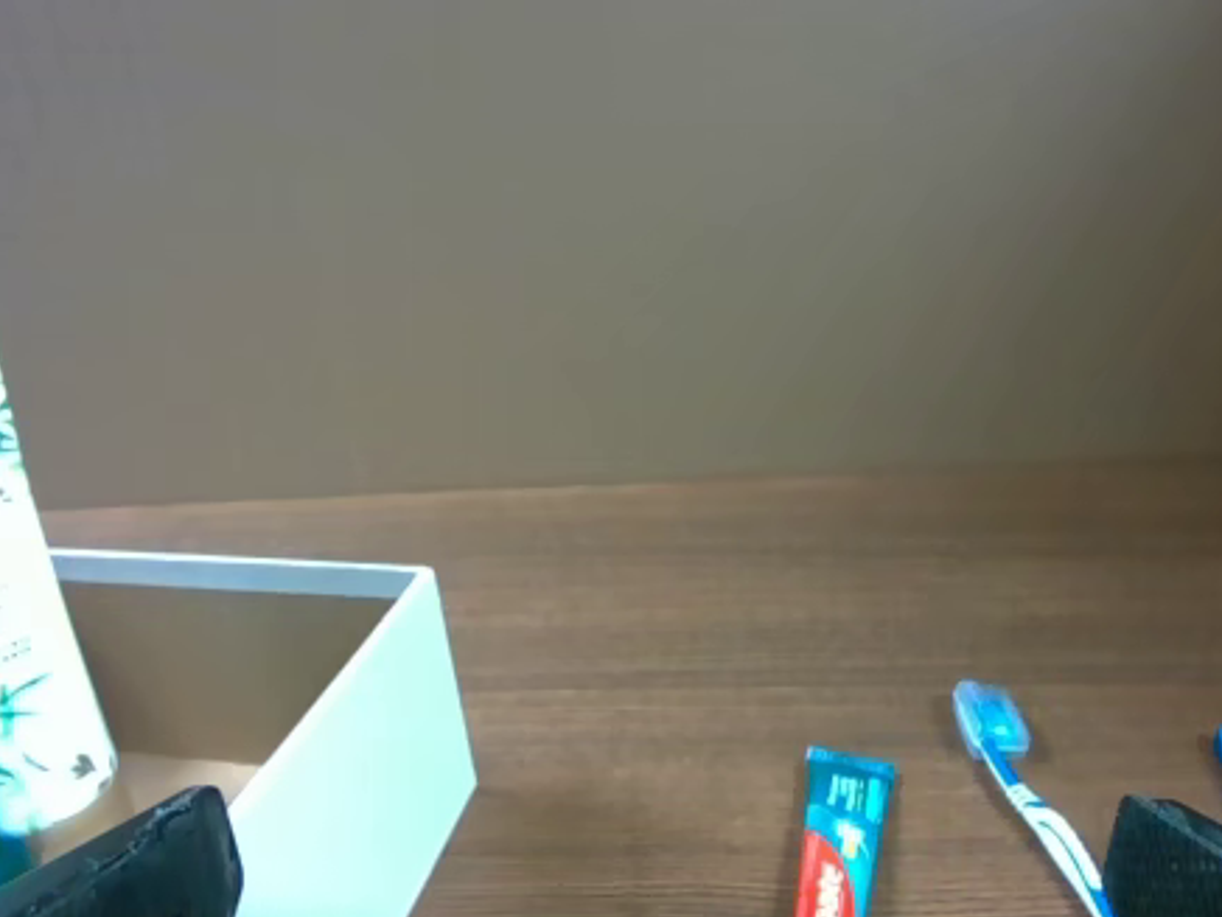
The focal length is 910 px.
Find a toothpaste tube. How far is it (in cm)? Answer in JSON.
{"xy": [850, 780], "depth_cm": 35.0}
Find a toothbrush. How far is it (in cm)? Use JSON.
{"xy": [993, 727], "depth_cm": 37.1}
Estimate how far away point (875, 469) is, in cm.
63.2
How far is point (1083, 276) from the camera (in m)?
0.576
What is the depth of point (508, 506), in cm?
60.6
